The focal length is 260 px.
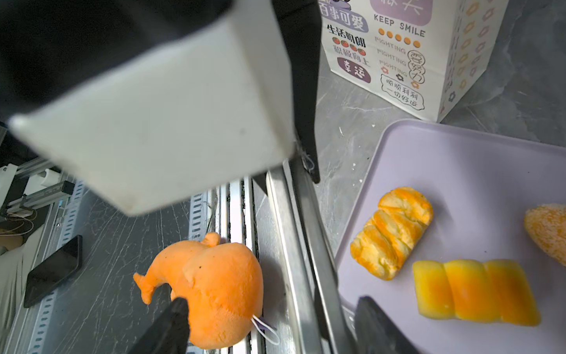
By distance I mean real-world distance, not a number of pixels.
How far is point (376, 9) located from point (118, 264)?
23.36 inches

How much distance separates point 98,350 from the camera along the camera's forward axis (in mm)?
465

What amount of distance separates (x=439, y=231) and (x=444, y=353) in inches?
4.88

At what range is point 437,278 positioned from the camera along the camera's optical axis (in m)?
0.27

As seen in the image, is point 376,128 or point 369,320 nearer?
point 369,320

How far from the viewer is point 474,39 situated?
29.6 centimetres

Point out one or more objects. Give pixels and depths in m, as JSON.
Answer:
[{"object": "phone", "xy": [53, 270], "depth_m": 0.571}, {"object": "white printed paper bag", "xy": [416, 26], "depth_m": 0.274}]

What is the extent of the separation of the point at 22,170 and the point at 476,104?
3.750ft

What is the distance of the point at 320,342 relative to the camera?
98 mm

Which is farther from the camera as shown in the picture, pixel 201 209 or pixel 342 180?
pixel 201 209

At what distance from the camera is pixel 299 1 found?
0.280 ft

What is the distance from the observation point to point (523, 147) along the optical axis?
1.123 ft

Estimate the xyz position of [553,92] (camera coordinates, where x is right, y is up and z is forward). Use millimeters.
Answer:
(351, 104, 355)

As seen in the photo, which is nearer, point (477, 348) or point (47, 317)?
point (477, 348)

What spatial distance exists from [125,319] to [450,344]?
489mm

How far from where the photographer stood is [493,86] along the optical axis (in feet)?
1.26

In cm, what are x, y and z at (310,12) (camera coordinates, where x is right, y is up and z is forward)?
(0.9, 5.3, 8.8)

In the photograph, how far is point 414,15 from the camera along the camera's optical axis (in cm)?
26.6
